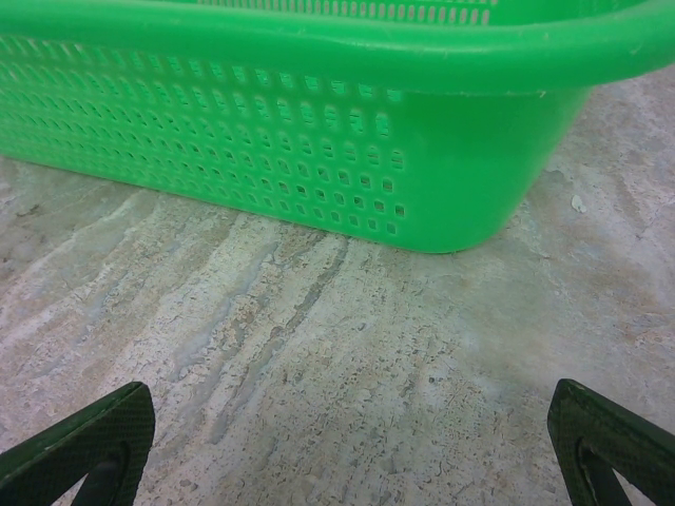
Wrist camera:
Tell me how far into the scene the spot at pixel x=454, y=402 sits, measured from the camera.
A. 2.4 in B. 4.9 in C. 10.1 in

B

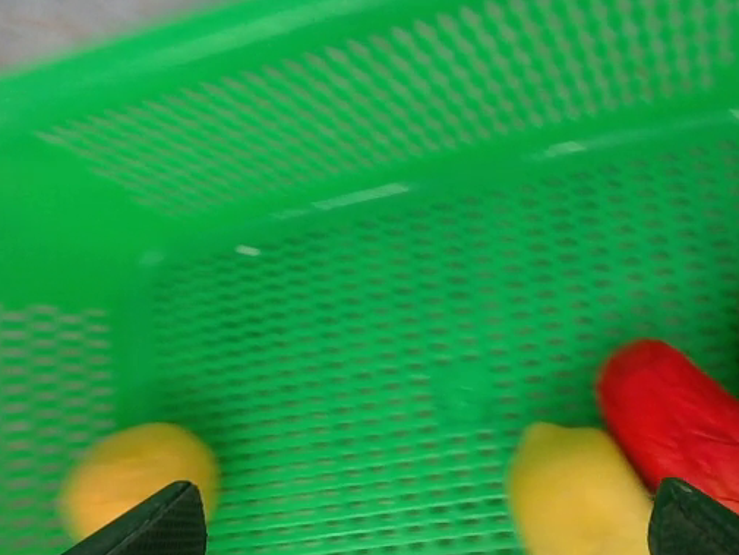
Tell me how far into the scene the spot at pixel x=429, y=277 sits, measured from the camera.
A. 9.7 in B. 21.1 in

A

